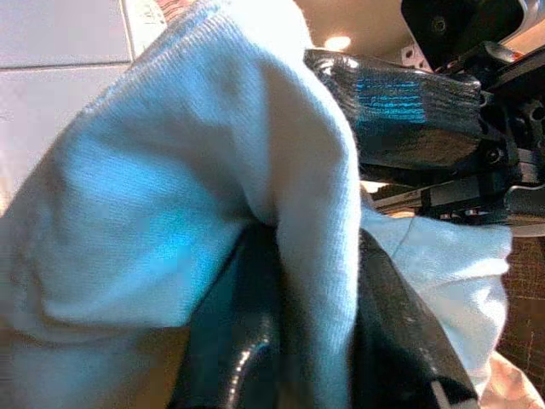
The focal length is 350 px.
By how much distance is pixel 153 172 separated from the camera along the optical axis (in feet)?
0.213

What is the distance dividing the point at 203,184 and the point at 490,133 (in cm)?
7.9

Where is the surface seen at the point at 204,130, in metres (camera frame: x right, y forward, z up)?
(-0.013, 0.063, 0.014)

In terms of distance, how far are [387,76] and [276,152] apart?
3.0 centimetres

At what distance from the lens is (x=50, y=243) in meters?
0.064

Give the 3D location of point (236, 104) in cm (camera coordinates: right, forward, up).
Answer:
(-0.7, 6.1, 1.8)

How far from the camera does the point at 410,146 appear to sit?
0.078 meters

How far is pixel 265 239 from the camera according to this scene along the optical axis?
7.7cm

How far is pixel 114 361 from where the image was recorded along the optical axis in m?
0.082

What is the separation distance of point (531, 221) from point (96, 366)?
130 millimetres

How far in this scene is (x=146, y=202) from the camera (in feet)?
0.216

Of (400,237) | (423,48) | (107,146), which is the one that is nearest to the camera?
(107,146)

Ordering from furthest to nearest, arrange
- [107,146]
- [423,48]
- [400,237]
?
[423,48] > [400,237] > [107,146]

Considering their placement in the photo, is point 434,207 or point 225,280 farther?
point 434,207

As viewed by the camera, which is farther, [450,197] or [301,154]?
[450,197]

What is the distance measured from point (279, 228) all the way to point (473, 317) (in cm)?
7.1

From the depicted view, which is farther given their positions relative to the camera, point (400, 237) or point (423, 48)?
point (423, 48)

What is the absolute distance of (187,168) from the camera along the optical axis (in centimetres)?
6.9

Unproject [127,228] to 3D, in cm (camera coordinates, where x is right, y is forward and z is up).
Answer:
(-2.8, 6.5, -0.4)

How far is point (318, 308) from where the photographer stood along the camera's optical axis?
60 millimetres

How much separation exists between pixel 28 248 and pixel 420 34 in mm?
161

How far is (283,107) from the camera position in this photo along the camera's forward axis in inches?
2.34

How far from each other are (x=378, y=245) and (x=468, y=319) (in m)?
0.046
